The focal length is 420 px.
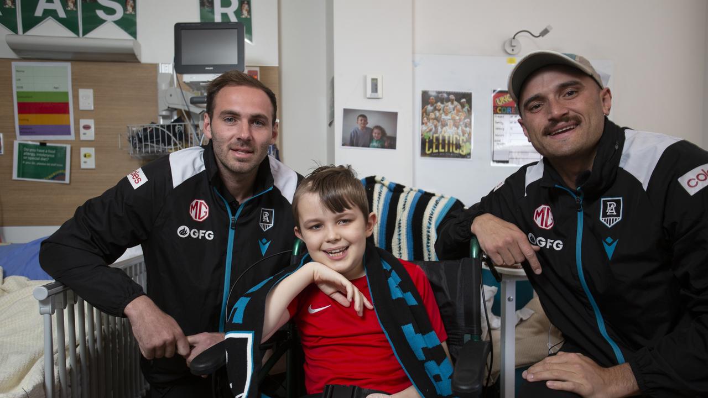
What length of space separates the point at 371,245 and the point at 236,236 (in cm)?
50

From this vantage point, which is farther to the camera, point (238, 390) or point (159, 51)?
point (159, 51)

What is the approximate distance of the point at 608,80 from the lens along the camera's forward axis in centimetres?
314

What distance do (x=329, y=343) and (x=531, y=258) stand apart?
0.67 meters

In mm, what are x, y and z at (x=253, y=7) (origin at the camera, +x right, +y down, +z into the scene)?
(-732, -1390, 3045)

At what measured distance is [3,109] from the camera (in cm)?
290

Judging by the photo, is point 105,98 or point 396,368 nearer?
point 396,368

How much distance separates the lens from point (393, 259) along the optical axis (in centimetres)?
135

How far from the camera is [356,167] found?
2.74 meters

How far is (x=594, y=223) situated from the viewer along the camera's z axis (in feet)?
4.12

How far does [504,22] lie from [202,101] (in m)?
2.19

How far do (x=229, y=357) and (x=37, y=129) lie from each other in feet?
9.14

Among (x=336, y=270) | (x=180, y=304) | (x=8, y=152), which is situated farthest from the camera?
(x=8, y=152)

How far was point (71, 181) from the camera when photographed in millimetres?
2975

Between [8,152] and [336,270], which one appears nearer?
[336,270]

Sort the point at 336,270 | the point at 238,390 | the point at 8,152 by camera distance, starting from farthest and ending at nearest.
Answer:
the point at 8,152
the point at 336,270
the point at 238,390

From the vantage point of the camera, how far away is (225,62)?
2.42m

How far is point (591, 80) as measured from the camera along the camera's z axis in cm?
132

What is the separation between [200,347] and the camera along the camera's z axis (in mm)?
1306

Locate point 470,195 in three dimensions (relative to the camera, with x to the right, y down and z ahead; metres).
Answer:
(0.85, -0.03, 3.05)

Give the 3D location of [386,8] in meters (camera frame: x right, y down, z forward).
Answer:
(0.21, -1.24, 2.74)

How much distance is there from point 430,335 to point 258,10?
270 centimetres

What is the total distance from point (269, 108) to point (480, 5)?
2156mm
